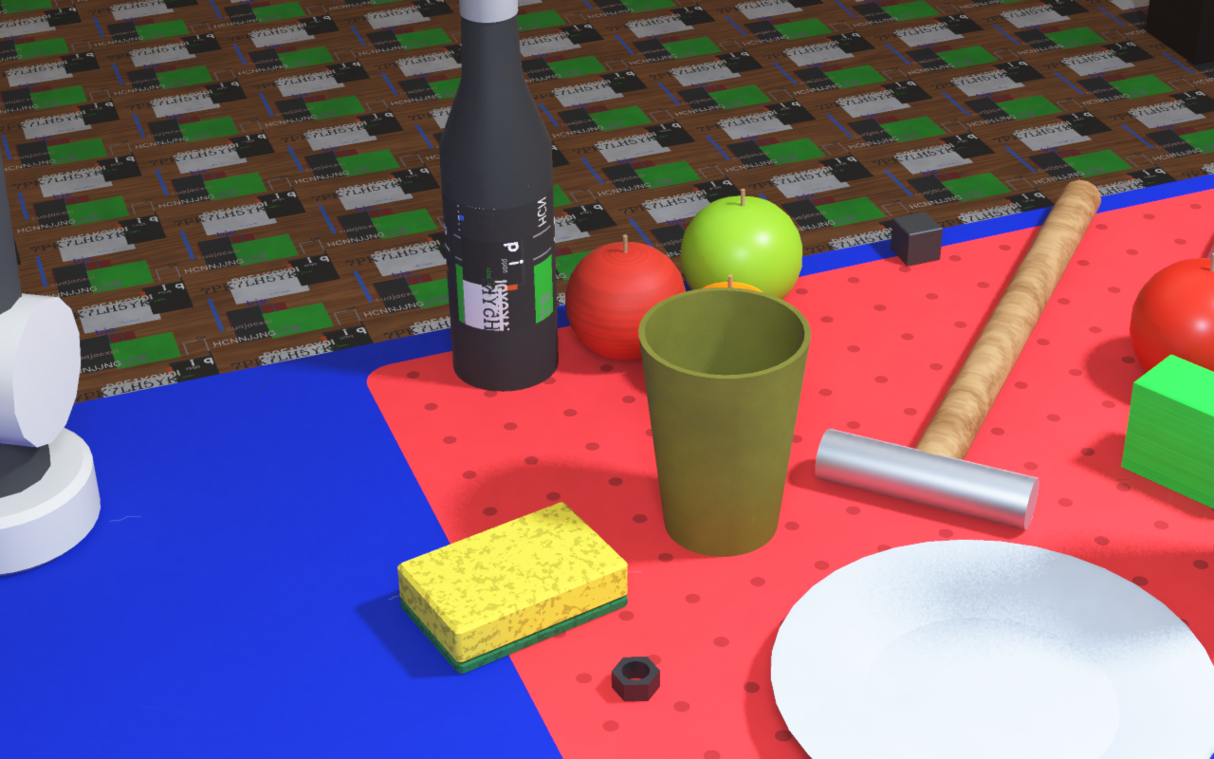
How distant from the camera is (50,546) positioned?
1041 mm

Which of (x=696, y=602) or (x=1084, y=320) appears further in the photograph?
(x=1084, y=320)

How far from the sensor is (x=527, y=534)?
101.8 cm

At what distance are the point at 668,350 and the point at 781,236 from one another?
18.9 centimetres

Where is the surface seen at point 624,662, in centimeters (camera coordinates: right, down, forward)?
(0.8, 12.9, 96.4)

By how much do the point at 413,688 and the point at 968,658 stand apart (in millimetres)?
256

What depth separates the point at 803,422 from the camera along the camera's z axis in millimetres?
1141

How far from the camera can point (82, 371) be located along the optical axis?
2.309 m

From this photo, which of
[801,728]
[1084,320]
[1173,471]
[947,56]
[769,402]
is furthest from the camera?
[947,56]

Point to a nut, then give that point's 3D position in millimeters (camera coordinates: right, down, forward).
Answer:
(635, 671), at (13, 134, 968)

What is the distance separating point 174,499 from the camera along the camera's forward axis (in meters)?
1.091

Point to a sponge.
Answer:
(512, 586)

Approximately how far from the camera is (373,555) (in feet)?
3.444

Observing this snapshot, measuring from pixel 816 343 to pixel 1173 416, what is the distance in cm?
22.3

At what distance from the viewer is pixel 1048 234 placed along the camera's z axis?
1258 mm

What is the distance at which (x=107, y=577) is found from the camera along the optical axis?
1038 mm

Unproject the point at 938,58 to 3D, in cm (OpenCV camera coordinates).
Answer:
(46.4, -45.0, 295.3)

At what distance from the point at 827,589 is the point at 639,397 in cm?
20.9

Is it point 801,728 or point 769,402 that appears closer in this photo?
point 801,728
